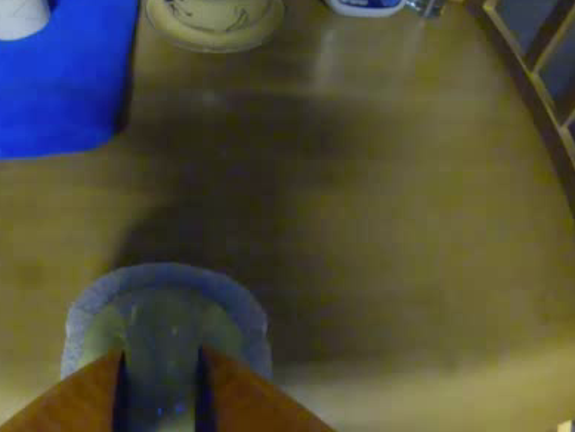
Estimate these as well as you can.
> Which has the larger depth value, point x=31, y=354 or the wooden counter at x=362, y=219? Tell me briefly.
The wooden counter at x=362, y=219, by depth.
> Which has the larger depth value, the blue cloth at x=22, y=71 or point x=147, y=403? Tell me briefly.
The blue cloth at x=22, y=71, by depth.
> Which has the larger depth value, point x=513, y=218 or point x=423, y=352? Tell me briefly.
Point x=513, y=218, by depth.
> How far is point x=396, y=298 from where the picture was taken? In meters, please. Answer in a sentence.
It's 0.22 metres away.
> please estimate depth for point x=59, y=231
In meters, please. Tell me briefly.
About 0.21 metres.
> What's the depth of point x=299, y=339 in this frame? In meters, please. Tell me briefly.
About 0.21 metres.
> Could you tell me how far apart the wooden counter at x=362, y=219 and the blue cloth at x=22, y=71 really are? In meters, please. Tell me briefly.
Straight line: 0.21 metres.
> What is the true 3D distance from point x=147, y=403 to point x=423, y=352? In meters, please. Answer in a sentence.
I get 0.14 metres.
